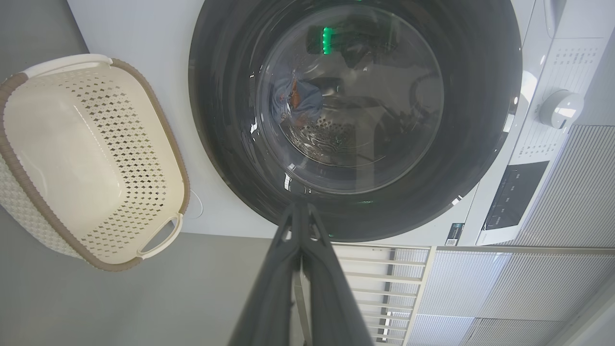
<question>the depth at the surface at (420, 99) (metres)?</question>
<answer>about 0.331 m</answer>
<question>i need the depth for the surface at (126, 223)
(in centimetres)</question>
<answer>about 42.7 cm</answer>
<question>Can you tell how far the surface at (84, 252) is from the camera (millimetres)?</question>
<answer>about 298 mm</answer>
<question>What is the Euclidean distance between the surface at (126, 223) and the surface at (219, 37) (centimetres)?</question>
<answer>about 37.4 cm</answer>
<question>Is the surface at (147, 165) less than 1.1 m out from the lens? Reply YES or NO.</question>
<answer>YES</answer>
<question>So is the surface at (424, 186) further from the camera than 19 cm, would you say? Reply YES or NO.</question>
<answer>YES</answer>
